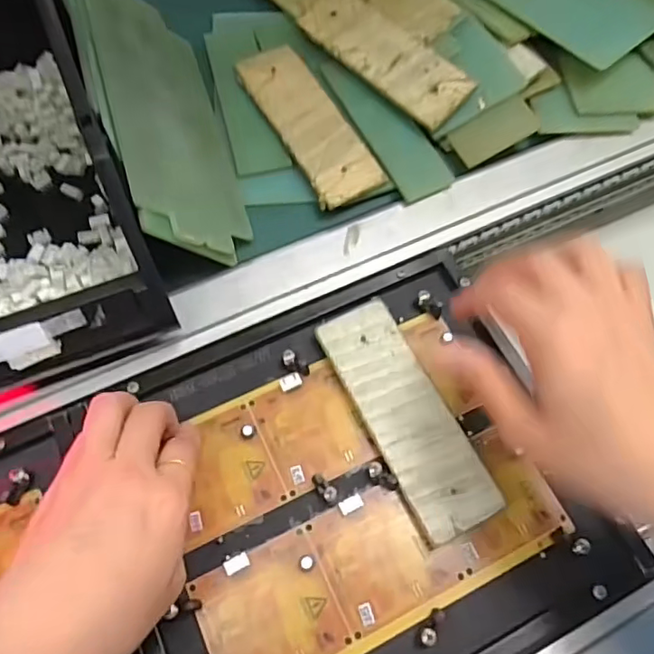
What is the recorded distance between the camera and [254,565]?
1.041 ft

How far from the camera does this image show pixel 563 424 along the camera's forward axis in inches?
9.18

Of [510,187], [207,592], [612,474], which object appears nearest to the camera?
[612,474]

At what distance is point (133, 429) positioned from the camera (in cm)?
28.3

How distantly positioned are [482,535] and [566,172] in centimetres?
27.9

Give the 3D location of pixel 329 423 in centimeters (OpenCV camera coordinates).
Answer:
(0.1, 6.0, 35.2)

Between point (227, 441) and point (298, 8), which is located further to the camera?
point (298, 8)

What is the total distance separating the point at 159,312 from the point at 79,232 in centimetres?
10.3

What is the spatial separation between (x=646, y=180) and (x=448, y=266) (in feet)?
0.697

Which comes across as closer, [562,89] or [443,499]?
[443,499]

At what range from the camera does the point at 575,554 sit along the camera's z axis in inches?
12.51

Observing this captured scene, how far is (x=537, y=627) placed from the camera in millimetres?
307

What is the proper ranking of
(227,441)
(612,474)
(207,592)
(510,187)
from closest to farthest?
(612,474) → (207,592) → (227,441) → (510,187)

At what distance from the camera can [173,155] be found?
0.368 m

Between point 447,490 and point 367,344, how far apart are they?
0.330 feet

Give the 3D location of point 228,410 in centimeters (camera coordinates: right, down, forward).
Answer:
(-6.2, 5.2, 35.4)

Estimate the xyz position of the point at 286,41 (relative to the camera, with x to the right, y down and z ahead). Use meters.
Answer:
(-0.032, -0.226, 0.447)

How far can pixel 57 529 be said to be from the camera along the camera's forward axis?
0.794 ft

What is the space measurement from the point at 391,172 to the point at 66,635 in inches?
13.39

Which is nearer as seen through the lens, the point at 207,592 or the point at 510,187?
the point at 207,592

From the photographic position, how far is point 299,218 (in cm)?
41.0

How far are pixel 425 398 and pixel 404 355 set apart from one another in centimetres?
3.1

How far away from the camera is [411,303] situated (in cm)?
38.7
